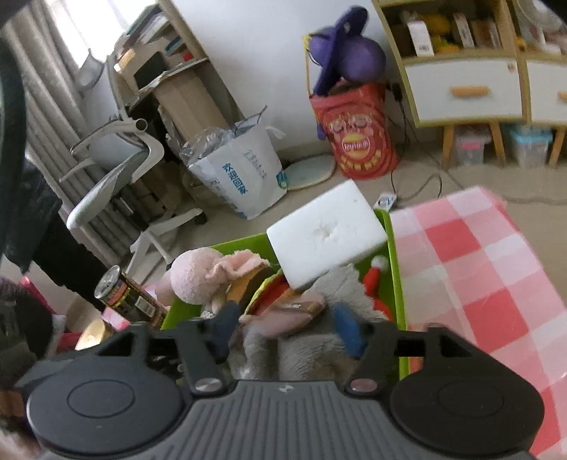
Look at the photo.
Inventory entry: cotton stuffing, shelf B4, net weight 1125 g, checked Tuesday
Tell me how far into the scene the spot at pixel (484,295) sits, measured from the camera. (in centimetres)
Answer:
That's 19.6 cm.
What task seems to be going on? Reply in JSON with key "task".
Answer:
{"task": "picking up or placing items in a bin"}
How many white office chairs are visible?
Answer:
There is one white office chair.
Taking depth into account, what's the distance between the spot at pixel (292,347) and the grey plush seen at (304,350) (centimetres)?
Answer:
About 1.1 cm apart.
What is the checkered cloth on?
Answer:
The checkered cloth is on the table.
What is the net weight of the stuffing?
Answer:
1125 g
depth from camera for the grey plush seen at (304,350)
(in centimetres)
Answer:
Depth: 13.6 cm.
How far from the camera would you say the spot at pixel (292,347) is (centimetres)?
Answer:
Roughly 14.5 cm from the viewpoint.
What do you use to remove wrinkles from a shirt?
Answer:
An iron
